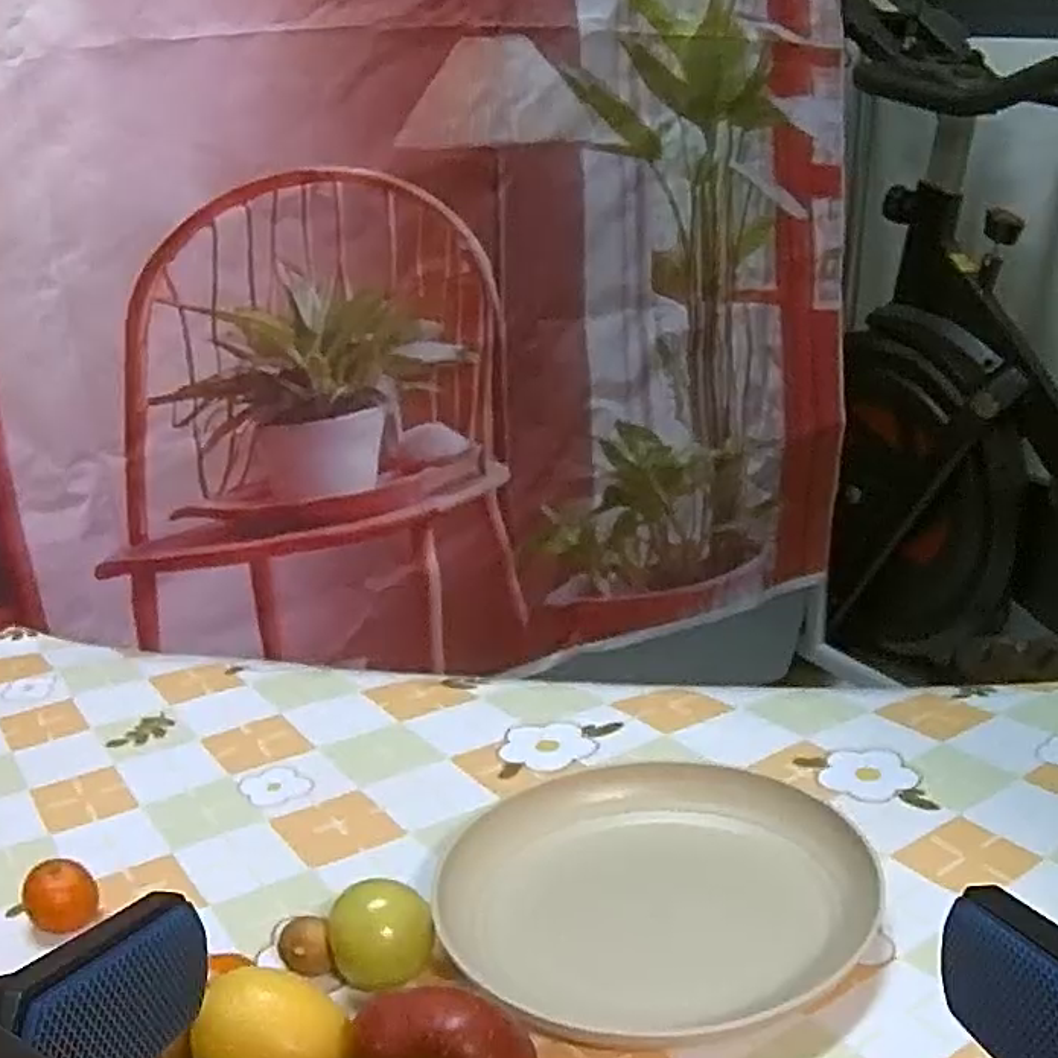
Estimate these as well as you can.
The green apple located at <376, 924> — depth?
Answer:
Around 44.5cm
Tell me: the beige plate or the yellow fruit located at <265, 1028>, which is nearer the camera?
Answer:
The yellow fruit
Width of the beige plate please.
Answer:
Around 19.3cm
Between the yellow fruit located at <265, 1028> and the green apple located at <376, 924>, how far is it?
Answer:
Around 7.8cm
